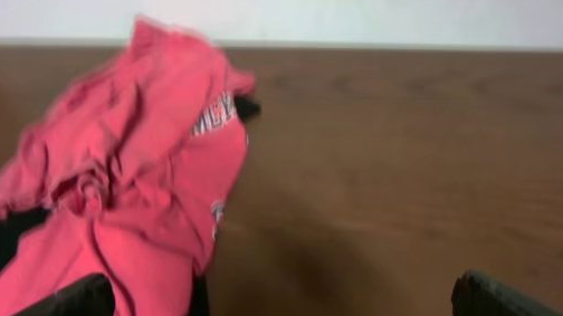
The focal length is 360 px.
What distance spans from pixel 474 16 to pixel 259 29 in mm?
329

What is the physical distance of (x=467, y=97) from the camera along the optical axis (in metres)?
0.503

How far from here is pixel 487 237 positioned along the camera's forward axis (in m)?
0.351

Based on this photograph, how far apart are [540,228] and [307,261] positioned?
23.7 cm

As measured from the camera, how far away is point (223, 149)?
1.368 ft

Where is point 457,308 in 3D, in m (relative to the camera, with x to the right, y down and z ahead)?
(0.046, 0.039, 0.093)

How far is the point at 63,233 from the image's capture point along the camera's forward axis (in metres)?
0.289

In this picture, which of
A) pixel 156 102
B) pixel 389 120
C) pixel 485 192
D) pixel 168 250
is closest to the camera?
pixel 168 250

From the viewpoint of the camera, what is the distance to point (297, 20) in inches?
22.29

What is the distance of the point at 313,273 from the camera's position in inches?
12.92

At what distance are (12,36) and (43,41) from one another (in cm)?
4.9

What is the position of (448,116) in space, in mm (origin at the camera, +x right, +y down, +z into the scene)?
(220, -54, 475)

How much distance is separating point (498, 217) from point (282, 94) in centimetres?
30.3

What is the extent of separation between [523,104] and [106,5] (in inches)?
24.68

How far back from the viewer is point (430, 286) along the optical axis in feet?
1.044

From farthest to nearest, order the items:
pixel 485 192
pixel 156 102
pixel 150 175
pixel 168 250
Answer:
pixel 156 102, pixel 485 192, pixel 150 175, pixel 168 250

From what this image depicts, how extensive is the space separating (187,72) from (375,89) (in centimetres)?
26.3

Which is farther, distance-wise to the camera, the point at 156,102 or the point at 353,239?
the point at 156,102

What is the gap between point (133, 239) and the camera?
0.297 m

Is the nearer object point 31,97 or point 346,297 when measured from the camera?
point 346,297

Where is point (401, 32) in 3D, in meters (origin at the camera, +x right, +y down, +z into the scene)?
(0.190, -0.198, 0.573)

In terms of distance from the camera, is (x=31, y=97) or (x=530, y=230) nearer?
(x=530, y=230)

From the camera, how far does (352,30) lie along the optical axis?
1.880ft
